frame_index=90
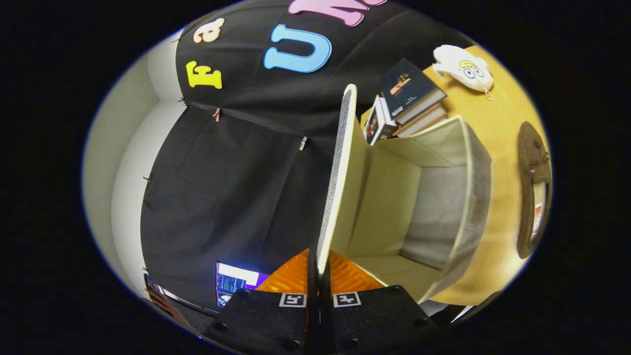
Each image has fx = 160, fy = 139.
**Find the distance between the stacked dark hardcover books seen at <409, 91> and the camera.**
28.9 cm

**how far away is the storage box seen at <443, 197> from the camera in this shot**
27.0 cm

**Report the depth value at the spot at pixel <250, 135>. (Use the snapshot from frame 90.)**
96.6 cm

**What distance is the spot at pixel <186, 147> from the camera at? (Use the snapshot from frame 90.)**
80.6 cm

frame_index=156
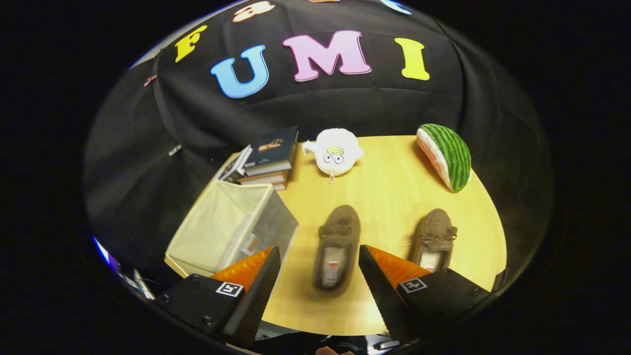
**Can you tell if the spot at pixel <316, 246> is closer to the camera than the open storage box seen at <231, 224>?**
Yes

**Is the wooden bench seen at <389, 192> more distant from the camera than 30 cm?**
Yes

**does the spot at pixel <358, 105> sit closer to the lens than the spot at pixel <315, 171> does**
No

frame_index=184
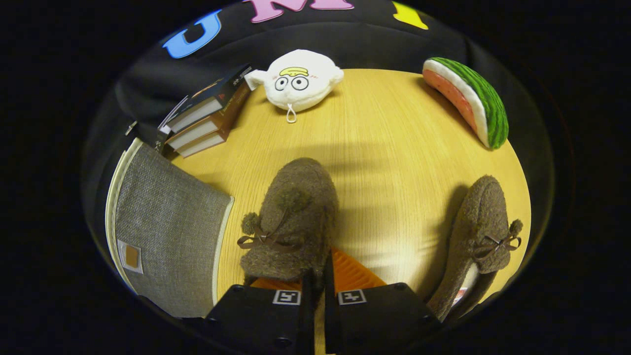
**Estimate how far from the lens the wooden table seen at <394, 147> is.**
21.4 cm

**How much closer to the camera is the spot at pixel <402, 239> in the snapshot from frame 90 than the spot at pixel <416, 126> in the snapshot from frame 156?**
37.8 cm

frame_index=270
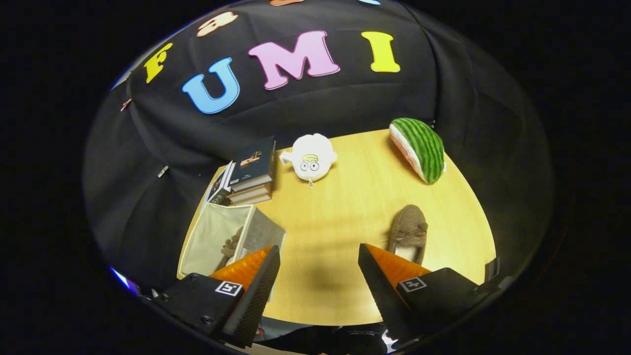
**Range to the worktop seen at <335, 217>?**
44.2 cm

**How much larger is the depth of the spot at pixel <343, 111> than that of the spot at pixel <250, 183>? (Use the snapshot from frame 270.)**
22.3 cm

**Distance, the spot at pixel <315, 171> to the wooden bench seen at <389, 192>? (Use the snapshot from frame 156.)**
27.0 cm

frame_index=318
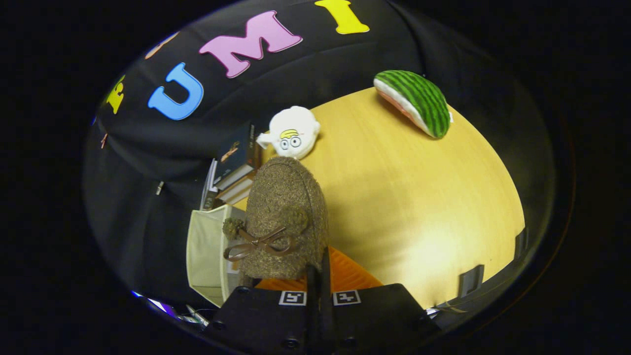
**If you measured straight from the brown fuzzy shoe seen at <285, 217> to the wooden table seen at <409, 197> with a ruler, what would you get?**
27.4 cm

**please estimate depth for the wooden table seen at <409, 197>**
29.4 cm

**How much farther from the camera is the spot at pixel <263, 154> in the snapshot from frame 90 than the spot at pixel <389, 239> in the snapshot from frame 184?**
81.7 cm

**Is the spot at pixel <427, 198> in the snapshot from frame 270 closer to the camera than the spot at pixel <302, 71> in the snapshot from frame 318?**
Yes

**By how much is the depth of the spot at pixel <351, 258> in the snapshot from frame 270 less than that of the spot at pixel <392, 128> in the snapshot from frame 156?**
39.7 cm

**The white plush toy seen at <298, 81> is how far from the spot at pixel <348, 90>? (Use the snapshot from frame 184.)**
14.2 cm

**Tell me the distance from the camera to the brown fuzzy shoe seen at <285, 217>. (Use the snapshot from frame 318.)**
11.8 cm

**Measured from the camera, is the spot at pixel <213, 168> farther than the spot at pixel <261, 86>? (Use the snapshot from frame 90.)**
Yes

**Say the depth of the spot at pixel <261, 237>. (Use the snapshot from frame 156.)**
25.4 cm

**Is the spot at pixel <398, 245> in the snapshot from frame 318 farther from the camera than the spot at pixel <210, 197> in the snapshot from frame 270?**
No

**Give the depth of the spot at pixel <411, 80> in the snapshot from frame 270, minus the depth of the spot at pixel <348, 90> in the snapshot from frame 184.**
25.4 cm

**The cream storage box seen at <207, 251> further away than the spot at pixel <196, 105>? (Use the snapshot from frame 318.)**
No

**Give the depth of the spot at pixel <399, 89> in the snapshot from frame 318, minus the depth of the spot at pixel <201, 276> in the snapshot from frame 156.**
21.6 cm

